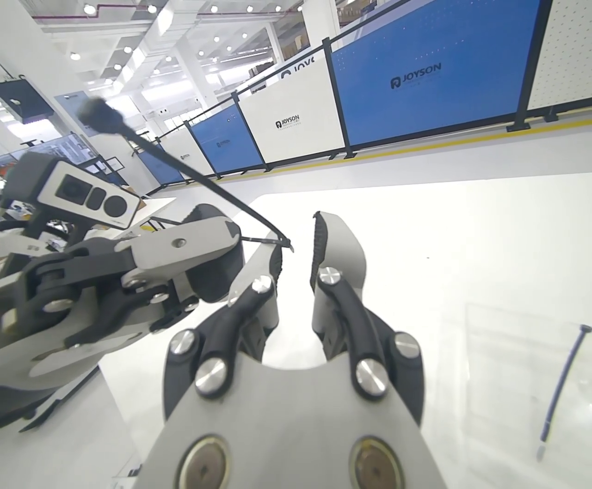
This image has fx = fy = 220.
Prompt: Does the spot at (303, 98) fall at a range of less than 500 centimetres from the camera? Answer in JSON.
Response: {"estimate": true}

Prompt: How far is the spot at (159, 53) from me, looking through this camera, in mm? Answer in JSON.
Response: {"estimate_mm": 4334}

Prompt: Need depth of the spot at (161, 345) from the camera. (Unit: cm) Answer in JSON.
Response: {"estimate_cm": 34.6}

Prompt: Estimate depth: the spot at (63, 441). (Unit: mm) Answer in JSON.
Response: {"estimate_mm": 1064}

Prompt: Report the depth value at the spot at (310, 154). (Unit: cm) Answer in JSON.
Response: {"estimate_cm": 270.4}

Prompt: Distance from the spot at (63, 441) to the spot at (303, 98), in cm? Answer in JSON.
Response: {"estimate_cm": 317.6}

